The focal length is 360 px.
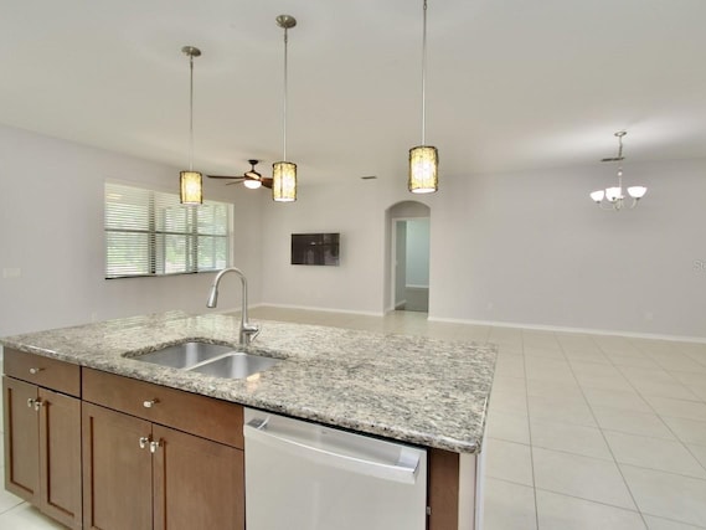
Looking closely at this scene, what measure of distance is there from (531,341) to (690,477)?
3.11m

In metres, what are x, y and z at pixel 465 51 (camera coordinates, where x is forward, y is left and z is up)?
(2.46, -0.77, 1.45)

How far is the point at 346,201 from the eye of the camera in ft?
23.9

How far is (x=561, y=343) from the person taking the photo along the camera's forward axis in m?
5.13

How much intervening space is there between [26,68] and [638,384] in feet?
19.7

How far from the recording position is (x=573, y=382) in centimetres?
363

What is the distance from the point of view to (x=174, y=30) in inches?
89.3

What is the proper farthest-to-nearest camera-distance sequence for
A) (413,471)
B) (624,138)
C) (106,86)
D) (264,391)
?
(624,138) > (106,86) > (264,391) > (413,471)

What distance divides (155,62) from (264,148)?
7.28 feet

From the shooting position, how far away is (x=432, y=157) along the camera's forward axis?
1731 mm

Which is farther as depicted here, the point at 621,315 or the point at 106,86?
the point at 621,315

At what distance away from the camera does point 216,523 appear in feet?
4.14

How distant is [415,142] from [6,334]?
515 centimetres

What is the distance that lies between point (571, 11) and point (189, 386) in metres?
2.71

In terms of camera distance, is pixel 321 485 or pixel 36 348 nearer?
pixel 321 485

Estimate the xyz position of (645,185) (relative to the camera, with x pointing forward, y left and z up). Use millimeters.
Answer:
(5360, -4348, 1179)

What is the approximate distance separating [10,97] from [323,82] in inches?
114

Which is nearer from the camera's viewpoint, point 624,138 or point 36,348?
point 36,348

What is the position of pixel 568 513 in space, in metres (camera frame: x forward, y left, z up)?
(1.88, -1.12, -1.29)

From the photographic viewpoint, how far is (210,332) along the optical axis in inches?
80.1

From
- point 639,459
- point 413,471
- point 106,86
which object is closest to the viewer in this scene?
point 413,471

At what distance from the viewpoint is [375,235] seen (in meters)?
7.09

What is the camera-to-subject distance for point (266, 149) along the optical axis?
16.1ft
